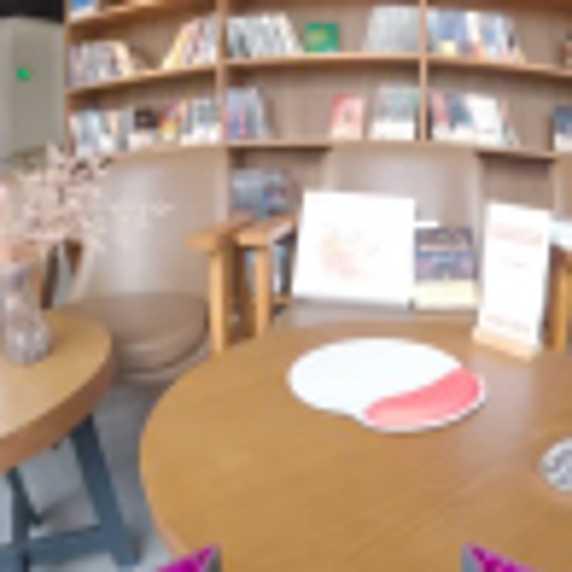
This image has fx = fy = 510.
(1) For this image, determine the depth of the round wooden table at pixel column 248, row 528.
Solution: 1.3 feet from the camera.
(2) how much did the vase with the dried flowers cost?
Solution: can't tell from the photo
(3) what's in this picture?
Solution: a round wooden table with a flat white and pink item on it, with chairs and bookshelves behind it.
(4) Guess how far pixel column 405, row 154 is from the lens.
Solution: 4.6 feet.
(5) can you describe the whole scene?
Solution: it looks like a reading area or cafe with round wooden tables and brownish chairs. shelves full of books line the back wall, and a vase of pale, dried-looking flowers sits on the table at the left. the nearer table has a flat white and pink item and a small upright sign on it, and the gripper's magenta tips peek in at the bottom.
